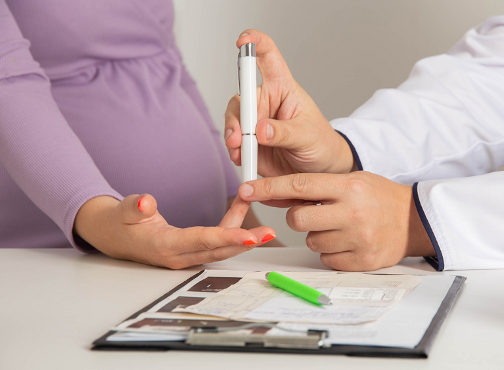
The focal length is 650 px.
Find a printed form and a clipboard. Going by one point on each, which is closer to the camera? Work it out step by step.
Printed form: at (296, 309), depth: about 46.1 cm
Clipboard: at (280, 341), depth: about 40.8 cm
Compare the depths: 40.8 < 46.1
Closer: clipboard
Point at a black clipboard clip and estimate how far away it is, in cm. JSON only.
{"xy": [256, 337], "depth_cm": 41.1}
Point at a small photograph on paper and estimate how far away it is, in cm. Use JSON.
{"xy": [181, 326], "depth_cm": 43.3}
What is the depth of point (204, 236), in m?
0.603
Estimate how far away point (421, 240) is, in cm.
63.0
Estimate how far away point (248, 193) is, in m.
0.628
